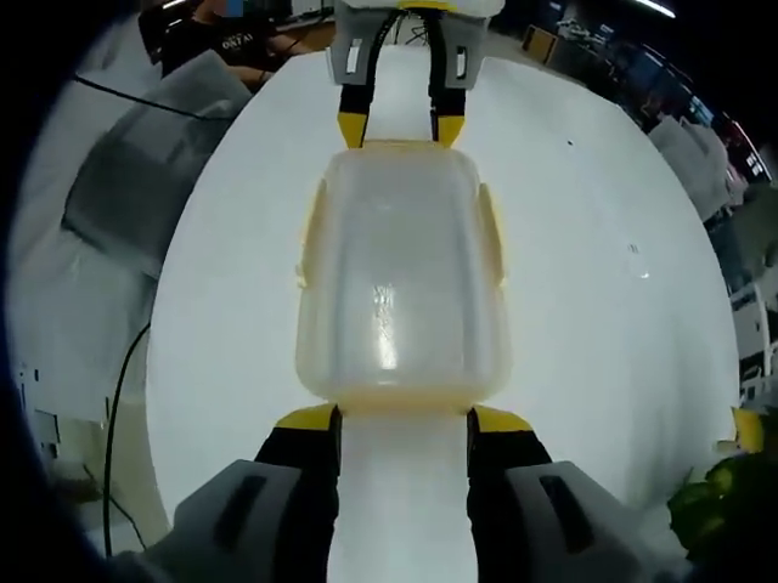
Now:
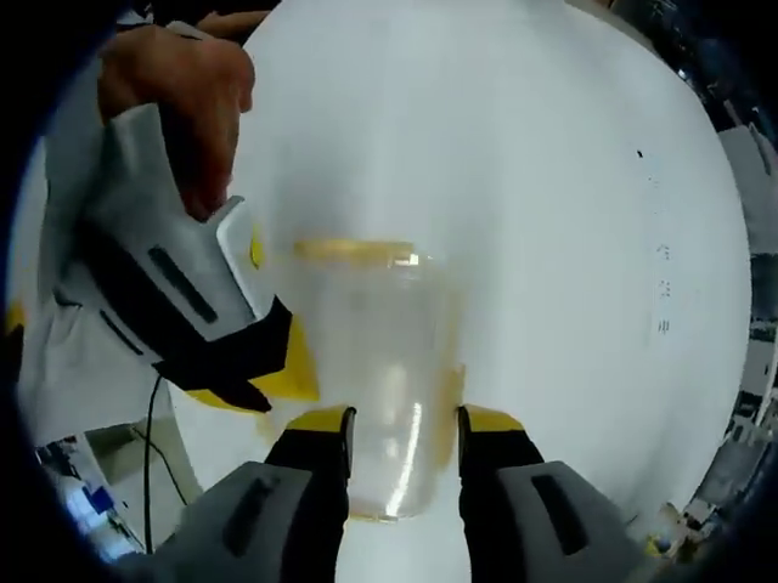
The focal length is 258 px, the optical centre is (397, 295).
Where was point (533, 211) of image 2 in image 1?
[497, 174]
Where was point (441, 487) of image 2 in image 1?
hidden
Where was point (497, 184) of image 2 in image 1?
[468, 160]
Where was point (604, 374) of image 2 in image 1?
[599, 284]
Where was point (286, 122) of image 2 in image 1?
[308, 132]
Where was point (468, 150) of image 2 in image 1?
hidden
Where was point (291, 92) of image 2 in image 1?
[310, 116]
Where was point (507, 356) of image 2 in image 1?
[510, 264]
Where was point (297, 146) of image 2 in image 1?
[319, 144]
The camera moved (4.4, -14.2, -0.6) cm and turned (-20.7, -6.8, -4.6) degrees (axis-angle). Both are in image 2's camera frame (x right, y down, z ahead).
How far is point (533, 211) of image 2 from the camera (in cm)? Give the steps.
In image 1: (497, 174)
Lens distortion: too large to triangulate
Estimated depth ~ 18.8 cm
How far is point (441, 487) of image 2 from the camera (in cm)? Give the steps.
In image 1: hidden, so can't triangulate
Estimated depth ~ 19.5 cm
